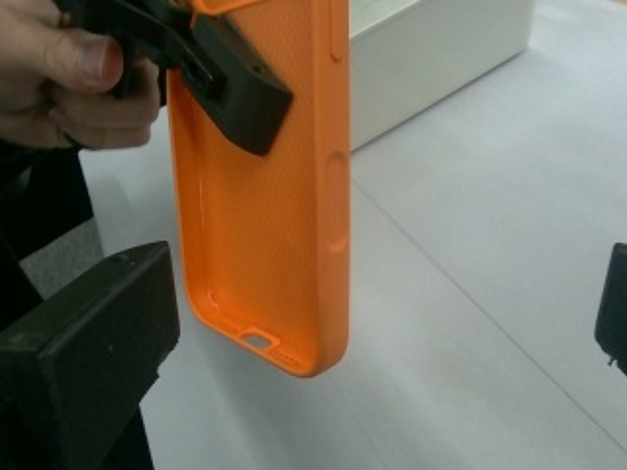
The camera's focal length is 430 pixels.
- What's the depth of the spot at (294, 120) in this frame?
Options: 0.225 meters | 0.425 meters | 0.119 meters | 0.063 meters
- 0.119 meters
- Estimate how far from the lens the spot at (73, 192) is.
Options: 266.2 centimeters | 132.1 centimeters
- 132.1 centimeters
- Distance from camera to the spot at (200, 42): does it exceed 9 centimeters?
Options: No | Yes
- Yes
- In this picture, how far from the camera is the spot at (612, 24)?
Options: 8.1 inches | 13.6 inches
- 13.6 inches
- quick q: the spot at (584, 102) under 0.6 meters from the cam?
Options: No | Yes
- Yes
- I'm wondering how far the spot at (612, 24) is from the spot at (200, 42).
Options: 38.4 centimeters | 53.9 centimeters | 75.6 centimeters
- 38.4 centimeters
